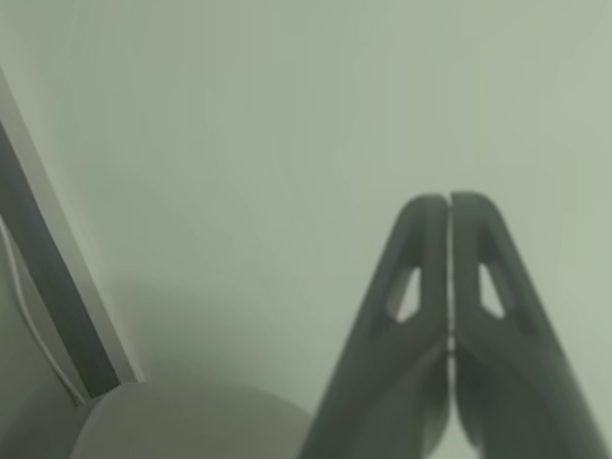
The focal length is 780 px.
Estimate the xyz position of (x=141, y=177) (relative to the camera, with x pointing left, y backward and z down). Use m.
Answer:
(0.156, -0.805, -0.052)

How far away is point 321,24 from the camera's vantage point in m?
0.661

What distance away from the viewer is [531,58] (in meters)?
0.634

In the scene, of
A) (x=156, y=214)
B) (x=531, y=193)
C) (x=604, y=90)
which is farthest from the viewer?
(x=156, y=214)

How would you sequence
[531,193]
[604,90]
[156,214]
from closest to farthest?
[604,90] < [531,193] < [156,214]

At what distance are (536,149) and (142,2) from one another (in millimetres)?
367

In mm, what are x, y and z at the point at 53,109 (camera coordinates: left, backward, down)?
(231, -776, -114)

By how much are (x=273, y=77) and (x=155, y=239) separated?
0.797 ft

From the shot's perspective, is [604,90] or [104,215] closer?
[604,90]

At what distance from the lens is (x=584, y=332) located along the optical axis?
807 mm

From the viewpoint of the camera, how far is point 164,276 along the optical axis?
2.897ft

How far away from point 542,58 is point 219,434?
447 mm

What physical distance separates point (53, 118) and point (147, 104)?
0.318 ft

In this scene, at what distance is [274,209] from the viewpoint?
796 millimetres

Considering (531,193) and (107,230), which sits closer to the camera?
(531,193)

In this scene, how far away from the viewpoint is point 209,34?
0.690 metres

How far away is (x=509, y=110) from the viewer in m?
0.670

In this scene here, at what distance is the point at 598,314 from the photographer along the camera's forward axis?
78.7 centimetres

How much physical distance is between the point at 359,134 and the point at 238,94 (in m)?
0.115

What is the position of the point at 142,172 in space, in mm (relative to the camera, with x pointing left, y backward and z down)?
(154, -800, -57)

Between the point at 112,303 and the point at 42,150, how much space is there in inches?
7.86

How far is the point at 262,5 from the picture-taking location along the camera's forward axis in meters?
0.663

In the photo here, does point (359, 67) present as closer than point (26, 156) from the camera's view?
Yes
